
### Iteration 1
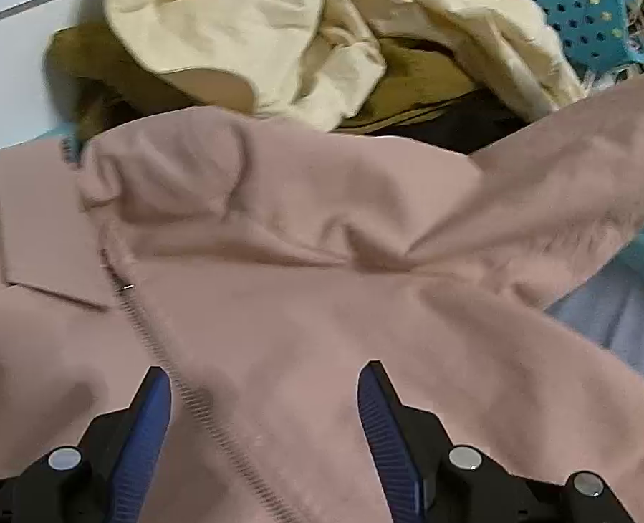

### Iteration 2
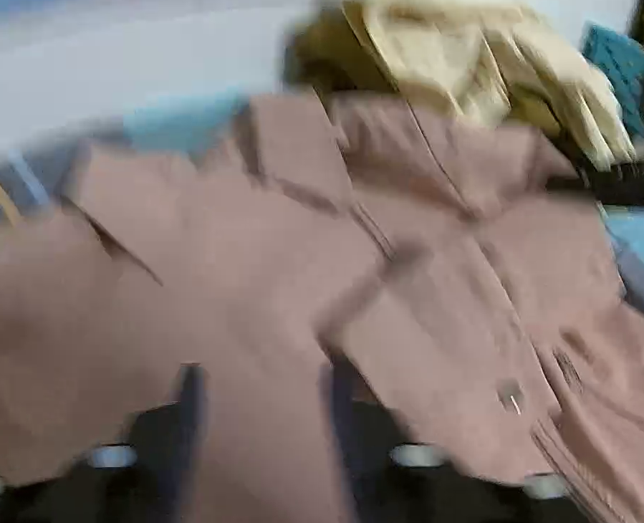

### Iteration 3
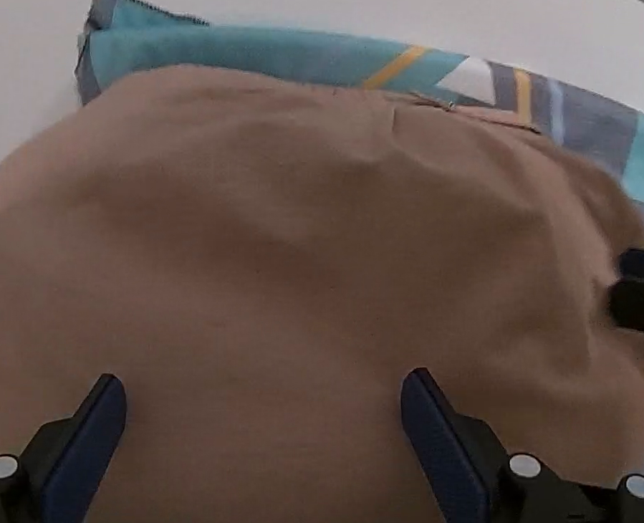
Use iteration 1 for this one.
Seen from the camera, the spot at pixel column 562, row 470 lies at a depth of 15 cm.
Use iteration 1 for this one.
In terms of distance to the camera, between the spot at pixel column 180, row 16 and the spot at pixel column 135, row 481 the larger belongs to the spot at pixel column 180, row 16.
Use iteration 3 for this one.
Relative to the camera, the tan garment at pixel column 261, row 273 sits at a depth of 14 cm.
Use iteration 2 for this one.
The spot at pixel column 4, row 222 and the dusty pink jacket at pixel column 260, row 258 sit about 21 cm from each other.
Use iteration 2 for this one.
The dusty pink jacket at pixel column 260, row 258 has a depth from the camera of 27 cm.
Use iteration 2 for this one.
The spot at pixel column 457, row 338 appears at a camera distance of 25 cm.
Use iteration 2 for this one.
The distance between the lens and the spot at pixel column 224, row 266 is 26 cm.
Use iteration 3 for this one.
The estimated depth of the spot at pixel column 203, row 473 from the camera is 10 cm.
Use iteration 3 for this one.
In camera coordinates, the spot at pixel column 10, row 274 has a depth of 13 cm.
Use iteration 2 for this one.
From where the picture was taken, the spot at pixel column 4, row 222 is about 28 cm away.
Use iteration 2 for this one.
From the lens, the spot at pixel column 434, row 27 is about 37 cm away.
